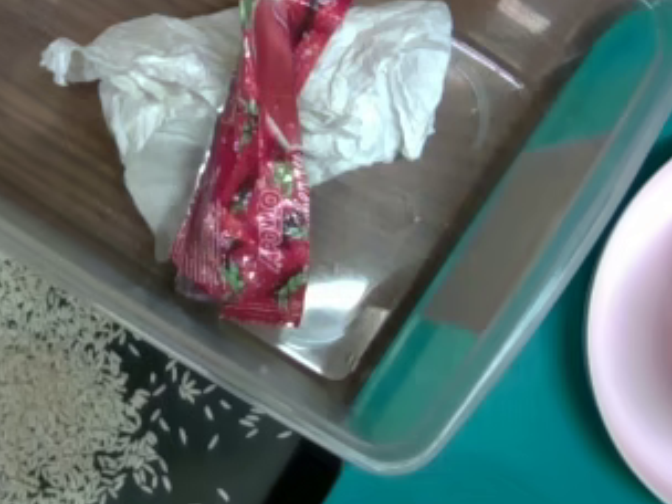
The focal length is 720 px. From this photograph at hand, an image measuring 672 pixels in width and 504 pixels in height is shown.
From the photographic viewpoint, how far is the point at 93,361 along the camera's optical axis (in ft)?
0.993

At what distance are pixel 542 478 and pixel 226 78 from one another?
225 mm

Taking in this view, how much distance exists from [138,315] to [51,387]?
0.109 m

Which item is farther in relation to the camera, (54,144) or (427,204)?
(427,204)

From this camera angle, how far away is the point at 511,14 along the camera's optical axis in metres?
0.344

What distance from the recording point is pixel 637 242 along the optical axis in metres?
0.339

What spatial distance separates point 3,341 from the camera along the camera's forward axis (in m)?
0.295

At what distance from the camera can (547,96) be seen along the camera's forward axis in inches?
13.45

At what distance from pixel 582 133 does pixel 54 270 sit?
0.625ft

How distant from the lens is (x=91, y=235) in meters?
0.307

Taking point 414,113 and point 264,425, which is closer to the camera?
point 414,113

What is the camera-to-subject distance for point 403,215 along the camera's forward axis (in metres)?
0.333

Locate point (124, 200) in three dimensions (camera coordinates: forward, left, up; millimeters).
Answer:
(310, 94, 23)

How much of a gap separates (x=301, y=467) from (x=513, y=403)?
0.100 meters

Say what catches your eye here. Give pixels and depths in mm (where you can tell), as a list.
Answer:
- crumpled napkin (383, 93): 285 mm
- clear tub (558, 237)
- red wrapper (257, 149): 262 mm

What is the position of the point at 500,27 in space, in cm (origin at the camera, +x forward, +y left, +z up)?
(34.3, -7.0, 9.8)

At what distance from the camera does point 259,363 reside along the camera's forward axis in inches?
10.95

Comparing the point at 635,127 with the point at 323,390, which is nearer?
the point at 635,127
